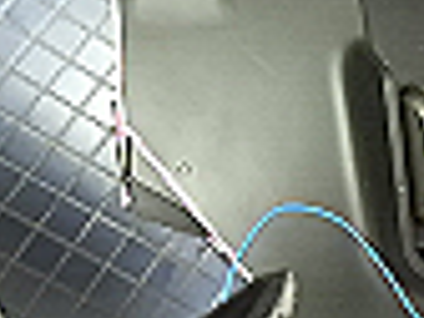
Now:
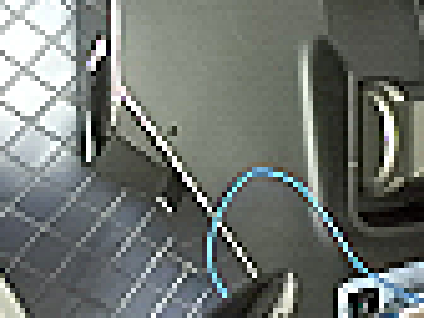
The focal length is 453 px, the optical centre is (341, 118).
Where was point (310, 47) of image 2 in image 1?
[341, 56]
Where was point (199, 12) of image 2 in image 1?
[208, 34]
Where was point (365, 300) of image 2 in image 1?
out of view
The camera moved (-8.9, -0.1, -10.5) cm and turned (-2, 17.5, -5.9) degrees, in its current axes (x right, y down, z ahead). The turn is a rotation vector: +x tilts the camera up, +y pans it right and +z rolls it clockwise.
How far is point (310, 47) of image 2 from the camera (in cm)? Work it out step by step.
In image 1: (341, 56)
Lens distortion: small
Corrected for the turn = (341, 56) rotated by (2, -17.5, 5.9) degrees = (206, 29)
Shift in x = 206 - 310 = -104 px
Pixels from centre = 206 - 341 = -135 px
Depth = (focal length * move right - pixels from centre * move ahead) / shift = (453 * (-8.9) - (-135) * (-10.5)) / (-104) = (-4031.7 - 1417.5) / (-104) = -5449.2 / (-104) = 52.4 cm
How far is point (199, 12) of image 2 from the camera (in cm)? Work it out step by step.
In image 1: (208, 34)
Lens distortion: small
Corrected for the turn = (208, 34) rotated by (2, -17.5, 5.9) degrees = (48, -20)
Shift in x = 48 - 199 = -151 px
Pixels from centre = 48 - 341 = -293 px
Depth = (focal length * move right - pixels from centre * move ahead) / shift = (453 * (-8.9) - (-293) * (-10.5)) / (-151) = (-4031.7 - 3076.5) / (-151) = -7108.2 / (-151) = 47.1 cm
